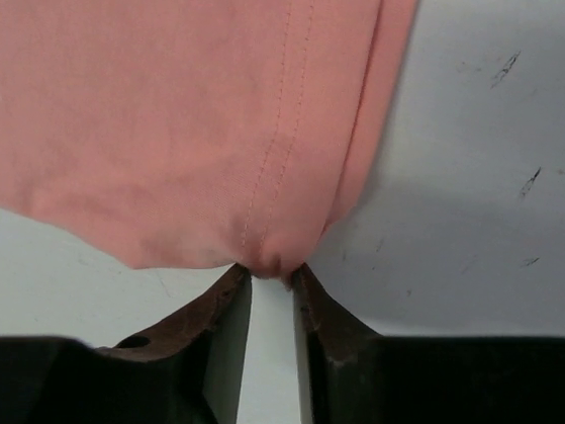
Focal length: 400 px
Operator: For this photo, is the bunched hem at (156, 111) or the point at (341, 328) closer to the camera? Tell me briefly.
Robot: The point at (341, 328), it seems.
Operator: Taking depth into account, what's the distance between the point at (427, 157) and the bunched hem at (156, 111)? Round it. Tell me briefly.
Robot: Best guess: 9 centimeters.
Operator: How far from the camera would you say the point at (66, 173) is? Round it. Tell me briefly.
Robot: 15 centimeters from the camera.
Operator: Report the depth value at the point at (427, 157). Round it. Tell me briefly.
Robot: Roughly 13 centimeters.
